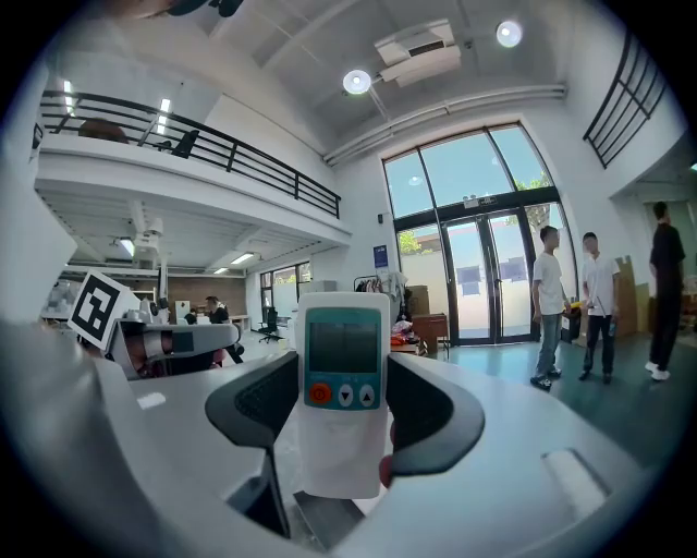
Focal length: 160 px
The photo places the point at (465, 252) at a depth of 2.59 metres.
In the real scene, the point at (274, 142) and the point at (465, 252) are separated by 4.12 metres, point to point.
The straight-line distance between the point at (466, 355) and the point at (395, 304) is 1.48 metres.
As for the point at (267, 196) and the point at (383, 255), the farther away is the point at (383, 255).
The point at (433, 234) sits 2.91 metres from the camera.
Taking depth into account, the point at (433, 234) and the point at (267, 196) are 2.92 metres apart.
